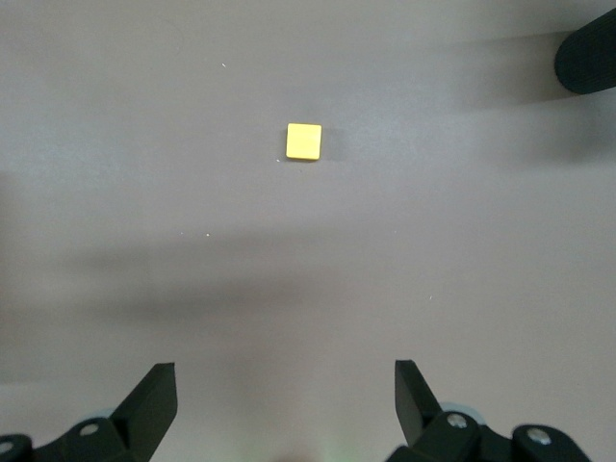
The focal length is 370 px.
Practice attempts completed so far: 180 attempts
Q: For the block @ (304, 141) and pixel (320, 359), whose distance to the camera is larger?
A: Checking the block @ (304, 141) against pixel (320, 359), the farther from the camera turns out to be pixel (320, 359).
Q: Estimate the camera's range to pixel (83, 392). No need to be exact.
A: Along the camera's viewing axis, pixel (83, 392) is 694 millimeters out.
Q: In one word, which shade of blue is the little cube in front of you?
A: Yellow
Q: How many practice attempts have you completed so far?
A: I have completed 180 attempts so far.
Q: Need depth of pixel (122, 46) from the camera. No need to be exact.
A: The estimated depth of pixel (122, 46) from the camera is 590 millimeters.
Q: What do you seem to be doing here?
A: Reaching to pick up a block
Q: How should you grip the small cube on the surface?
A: Gently, by two opposite sides
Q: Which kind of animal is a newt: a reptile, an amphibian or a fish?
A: An amphibian
